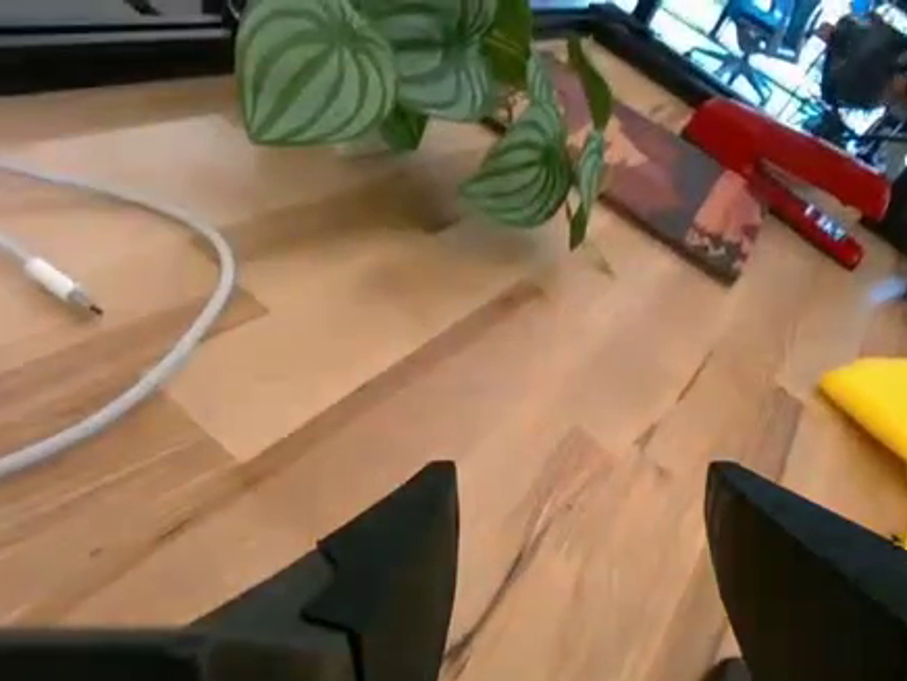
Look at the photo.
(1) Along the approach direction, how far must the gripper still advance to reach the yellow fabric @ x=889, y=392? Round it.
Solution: Around 26 cm.
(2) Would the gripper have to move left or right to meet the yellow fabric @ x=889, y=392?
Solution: Right.
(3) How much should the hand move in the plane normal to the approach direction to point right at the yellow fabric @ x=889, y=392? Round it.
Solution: 20 cm to the right; 8 cm down.
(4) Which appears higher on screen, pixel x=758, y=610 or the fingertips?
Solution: The fingertips.
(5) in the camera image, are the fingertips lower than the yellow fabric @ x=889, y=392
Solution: Yes.
